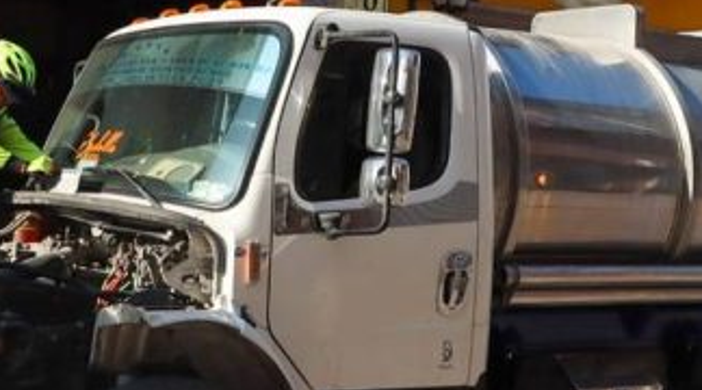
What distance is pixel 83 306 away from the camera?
5.35 meters

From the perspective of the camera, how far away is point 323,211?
563 centimetres

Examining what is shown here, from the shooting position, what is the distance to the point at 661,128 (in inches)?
271

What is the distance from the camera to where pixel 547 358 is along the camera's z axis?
674 centimetres

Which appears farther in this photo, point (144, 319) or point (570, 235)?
point (570, 235)

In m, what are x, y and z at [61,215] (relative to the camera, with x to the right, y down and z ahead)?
(-1.18, 0.08, 5.97)

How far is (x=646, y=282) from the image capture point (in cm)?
682

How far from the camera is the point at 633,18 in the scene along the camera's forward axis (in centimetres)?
730

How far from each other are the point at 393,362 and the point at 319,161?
88cm

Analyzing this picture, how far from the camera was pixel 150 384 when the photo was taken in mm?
5195

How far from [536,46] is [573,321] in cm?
130

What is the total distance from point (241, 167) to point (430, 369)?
122cm

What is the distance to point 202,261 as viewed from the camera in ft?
18.1

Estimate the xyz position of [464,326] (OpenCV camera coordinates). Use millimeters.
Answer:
(478, 550, 6140)

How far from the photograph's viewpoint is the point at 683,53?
7.50 meters

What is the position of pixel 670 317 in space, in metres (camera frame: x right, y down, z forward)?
(1.59, 0.61, 7.24)

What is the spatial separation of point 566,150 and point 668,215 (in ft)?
2.41

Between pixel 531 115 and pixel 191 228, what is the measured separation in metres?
1.74

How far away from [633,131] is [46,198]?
8.84ft
